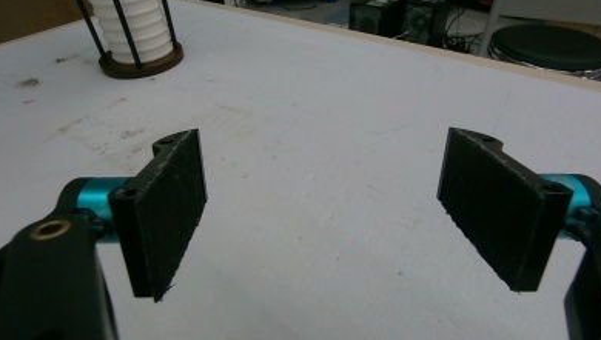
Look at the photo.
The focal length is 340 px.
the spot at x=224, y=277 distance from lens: 8.0 inches.
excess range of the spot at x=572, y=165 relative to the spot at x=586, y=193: 7.6 inches.
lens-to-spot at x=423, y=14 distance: 63.2 inches.
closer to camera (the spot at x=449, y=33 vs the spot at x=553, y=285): The spot at x=553, y=285.
